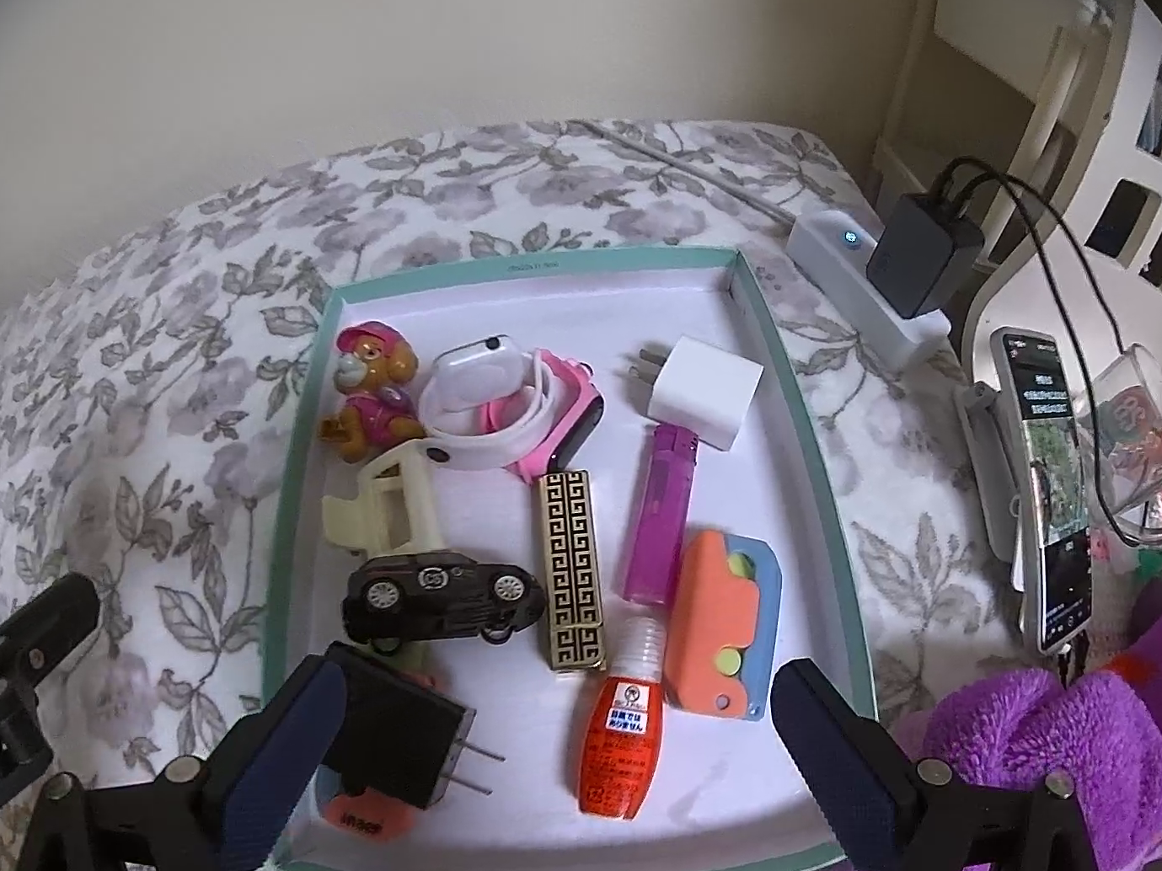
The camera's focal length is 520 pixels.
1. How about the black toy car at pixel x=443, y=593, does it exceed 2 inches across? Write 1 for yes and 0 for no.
0
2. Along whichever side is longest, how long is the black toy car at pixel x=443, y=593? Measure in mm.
71 millimeters
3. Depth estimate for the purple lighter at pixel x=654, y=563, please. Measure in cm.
20.2 centimeters
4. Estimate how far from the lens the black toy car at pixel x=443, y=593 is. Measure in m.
0.170 meters
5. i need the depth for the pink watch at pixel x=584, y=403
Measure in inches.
8.8 inches
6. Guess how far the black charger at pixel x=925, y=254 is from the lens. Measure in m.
0.189 meters
